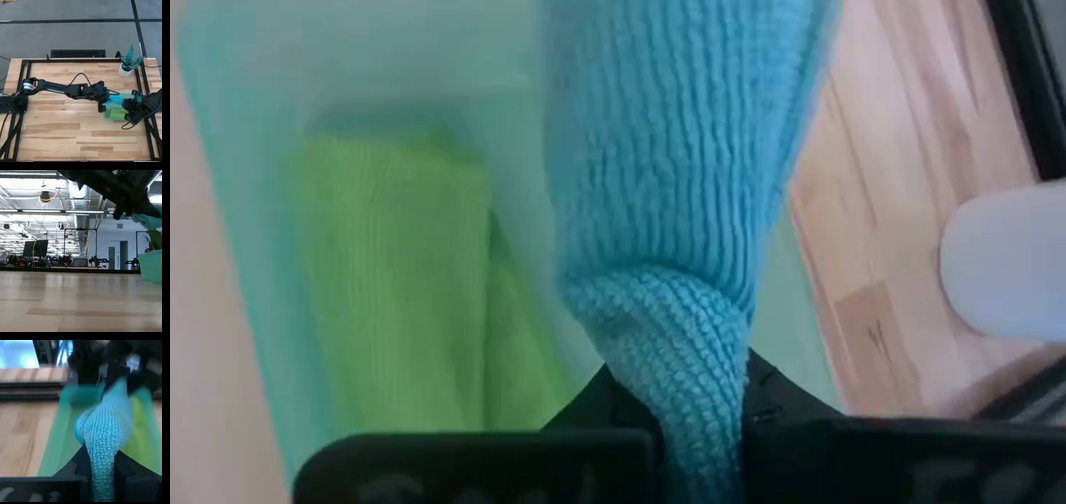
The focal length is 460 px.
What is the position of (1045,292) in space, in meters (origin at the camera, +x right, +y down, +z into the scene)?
(0.237, 0.023, 0.251)

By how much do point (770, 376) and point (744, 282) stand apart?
0.62 inches

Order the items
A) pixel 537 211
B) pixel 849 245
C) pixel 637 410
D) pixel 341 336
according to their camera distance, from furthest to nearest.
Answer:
1. pixel 849 245
2. pixel 537 211
3. pixel 341 336
4. pixel 637 410

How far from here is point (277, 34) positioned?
0.629 feet

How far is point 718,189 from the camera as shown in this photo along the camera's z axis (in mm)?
74

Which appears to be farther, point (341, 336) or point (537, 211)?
point (537, 211)

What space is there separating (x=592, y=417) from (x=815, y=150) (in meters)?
0.262

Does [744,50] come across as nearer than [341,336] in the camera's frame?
Yes

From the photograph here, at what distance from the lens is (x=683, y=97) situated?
0.233 feet

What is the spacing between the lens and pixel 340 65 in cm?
19.8

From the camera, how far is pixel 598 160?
0.076 metres

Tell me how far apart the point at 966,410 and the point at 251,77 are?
1.415ft

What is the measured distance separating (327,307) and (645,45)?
15.2 centimetres

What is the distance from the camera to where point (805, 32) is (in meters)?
0.078

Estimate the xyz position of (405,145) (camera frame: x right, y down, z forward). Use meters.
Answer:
(-0.094, -0.047, 0.202)

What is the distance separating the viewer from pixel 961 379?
29.7 centimetres

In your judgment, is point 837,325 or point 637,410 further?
point 837,325

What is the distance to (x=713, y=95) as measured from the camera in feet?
0.235

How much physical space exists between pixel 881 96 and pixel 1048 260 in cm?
13.4

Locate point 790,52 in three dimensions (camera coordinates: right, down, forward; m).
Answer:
(0.029, -0.033, 0.076)

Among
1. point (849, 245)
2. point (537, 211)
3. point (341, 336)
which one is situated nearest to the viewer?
point (341, 336)

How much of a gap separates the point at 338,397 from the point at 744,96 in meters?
0.173

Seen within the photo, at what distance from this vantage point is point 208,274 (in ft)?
0.579
